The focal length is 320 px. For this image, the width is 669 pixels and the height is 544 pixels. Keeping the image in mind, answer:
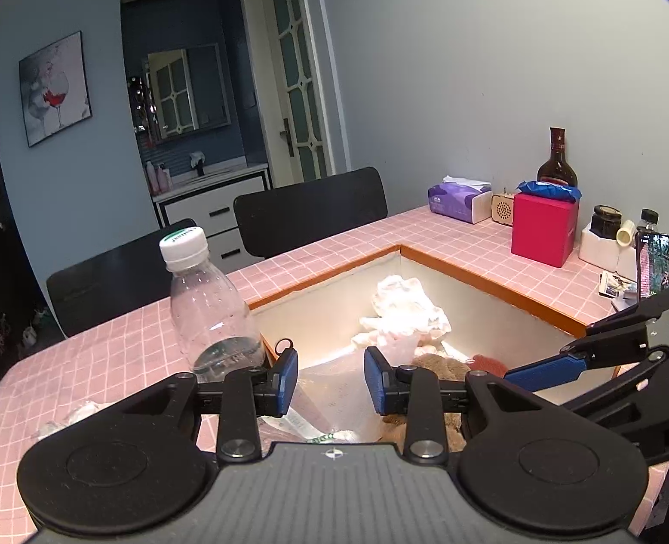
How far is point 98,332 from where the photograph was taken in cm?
50.4

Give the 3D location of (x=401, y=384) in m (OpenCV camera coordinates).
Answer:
(0.022, 0.036, 0.098)

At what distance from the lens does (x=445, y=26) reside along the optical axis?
0.605 metres

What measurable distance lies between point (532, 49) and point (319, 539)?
783 mm

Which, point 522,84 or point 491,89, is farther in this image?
point 491,89

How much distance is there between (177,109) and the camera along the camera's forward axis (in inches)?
74.37

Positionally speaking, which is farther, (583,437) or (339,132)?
(339,132)

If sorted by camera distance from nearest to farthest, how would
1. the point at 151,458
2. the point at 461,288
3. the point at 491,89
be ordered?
the point at 151,458
the point at 461,288
the point at 491,89

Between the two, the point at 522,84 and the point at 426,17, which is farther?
the point at 426,17

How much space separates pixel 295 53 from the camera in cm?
140.5

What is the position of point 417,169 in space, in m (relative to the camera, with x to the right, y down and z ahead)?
(0.256, -0.317, 0.937)

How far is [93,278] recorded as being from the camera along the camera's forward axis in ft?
1.824

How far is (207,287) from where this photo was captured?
19.3 centimetres

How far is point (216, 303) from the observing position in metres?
0.195

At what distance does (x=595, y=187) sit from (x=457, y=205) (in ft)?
1.126

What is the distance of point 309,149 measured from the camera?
167.6cm

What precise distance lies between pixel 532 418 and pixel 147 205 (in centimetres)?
192.2

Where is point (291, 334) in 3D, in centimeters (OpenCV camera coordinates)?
(-4.7, 6.8, 34.4)

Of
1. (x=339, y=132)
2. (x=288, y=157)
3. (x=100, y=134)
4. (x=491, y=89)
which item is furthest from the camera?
(x=288, y=157)

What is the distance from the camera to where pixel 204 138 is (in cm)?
209.5

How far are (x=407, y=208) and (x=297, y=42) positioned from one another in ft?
3.621

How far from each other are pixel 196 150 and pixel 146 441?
8.036 feet

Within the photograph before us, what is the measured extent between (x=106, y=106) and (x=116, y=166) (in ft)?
1.179
